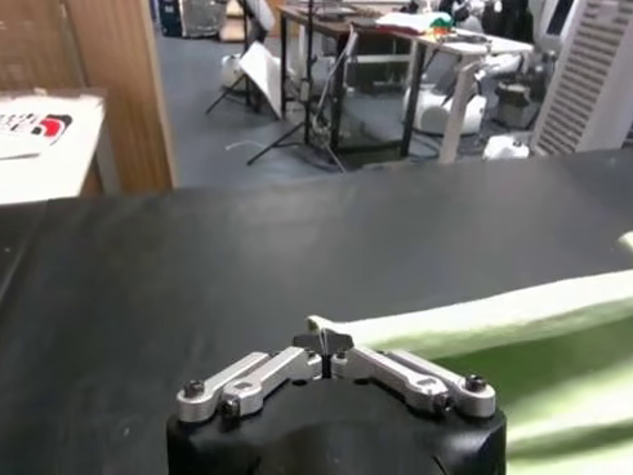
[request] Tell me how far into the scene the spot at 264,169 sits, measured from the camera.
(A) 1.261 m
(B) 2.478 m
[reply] (B) 2.478 m
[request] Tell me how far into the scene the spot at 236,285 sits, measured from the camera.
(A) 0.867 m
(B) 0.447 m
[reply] (B) 0.447 m
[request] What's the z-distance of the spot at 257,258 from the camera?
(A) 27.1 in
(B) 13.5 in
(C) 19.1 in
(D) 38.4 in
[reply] (C) 19.1 in
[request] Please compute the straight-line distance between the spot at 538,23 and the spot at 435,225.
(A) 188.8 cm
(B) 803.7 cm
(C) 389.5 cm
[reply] (A) 188.8 cm
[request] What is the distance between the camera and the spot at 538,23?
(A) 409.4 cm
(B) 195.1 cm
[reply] (B) 195.1 cm
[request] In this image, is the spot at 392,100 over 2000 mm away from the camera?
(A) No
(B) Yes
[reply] (B) Yes
